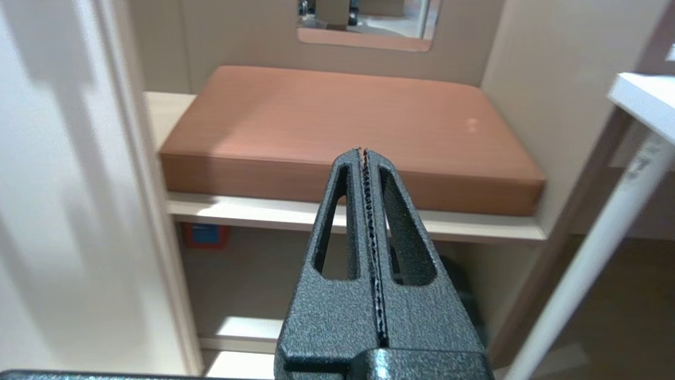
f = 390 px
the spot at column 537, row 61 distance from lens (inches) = 29.8
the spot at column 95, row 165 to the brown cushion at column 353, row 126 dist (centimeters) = 44.9
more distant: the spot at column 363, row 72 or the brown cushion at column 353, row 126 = spot at column 363, row 72
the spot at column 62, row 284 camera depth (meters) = 0.618
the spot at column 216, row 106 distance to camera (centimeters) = 78.8
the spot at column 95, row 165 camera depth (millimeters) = 495
